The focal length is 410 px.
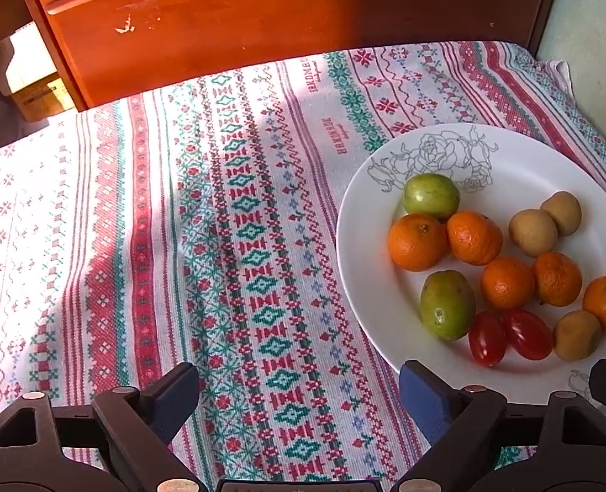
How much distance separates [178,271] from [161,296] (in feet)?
0.06

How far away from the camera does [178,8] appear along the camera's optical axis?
269 millimetres

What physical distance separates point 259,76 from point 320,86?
0.05m

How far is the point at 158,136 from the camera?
291mm

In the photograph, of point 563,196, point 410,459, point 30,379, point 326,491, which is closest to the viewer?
point 326,491

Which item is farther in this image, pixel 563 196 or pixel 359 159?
pixel 359 159

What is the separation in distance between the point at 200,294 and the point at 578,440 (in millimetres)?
196

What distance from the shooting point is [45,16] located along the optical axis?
0.810 ft

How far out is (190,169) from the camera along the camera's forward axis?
0.27m

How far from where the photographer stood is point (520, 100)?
0.30 meters

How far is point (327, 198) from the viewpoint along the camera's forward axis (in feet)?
0.84

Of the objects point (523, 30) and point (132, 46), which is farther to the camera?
point (523, 30)

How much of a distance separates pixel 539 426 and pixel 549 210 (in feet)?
0.59

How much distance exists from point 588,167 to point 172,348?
31.6cm

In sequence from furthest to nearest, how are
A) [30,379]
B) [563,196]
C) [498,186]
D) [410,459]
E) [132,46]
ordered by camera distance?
[132,46], [498,186], [563,196], [30,379], [410,459]

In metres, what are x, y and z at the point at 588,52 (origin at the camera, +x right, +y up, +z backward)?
(0.262, 0.184, -0.282)

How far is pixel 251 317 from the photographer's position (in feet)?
0.71

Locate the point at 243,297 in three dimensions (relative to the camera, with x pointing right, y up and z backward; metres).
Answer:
(-0.033, -0.028, -0.222)

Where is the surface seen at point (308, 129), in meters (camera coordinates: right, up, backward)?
(0.004, 0.083, -0.286)

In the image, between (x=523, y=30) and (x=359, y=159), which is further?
(x=523, y=30)

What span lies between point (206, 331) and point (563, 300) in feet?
0.64

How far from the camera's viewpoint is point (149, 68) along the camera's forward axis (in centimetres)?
30.7

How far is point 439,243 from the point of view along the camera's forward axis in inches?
8.08
